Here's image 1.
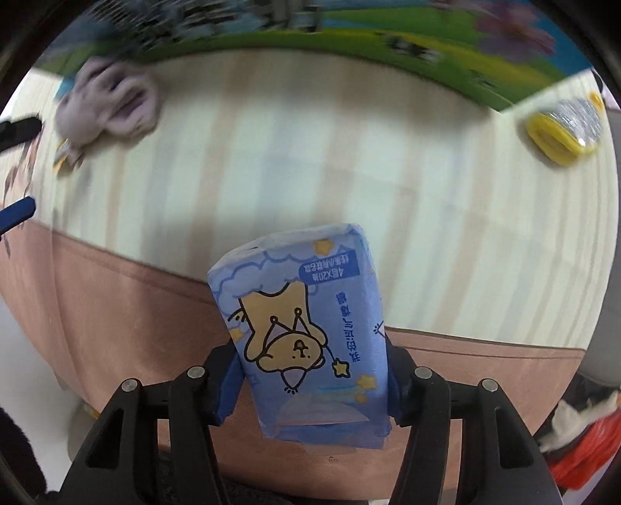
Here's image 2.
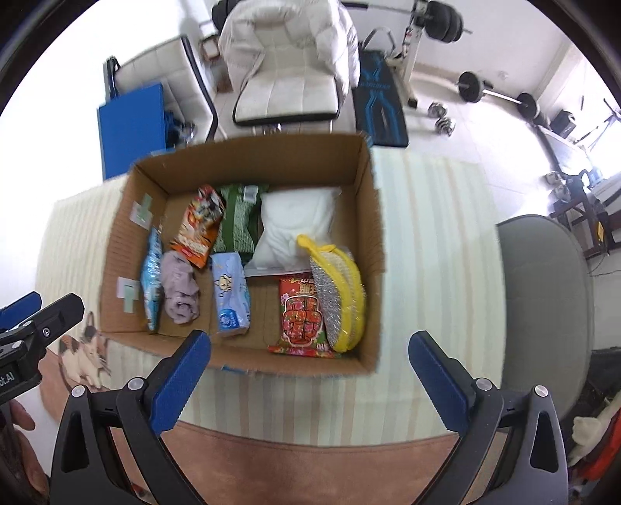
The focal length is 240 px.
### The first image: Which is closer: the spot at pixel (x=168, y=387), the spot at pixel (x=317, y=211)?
The spot at pixel (x=168, y=387).

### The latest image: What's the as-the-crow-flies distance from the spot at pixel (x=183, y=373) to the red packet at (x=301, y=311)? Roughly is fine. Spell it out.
Nine inches.

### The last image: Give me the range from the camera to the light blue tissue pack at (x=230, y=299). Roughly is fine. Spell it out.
Eleven inches.

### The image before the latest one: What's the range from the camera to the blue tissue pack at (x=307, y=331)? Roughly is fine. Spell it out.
Three inches.

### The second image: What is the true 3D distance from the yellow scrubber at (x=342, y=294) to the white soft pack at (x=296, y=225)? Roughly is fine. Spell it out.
Four inches.

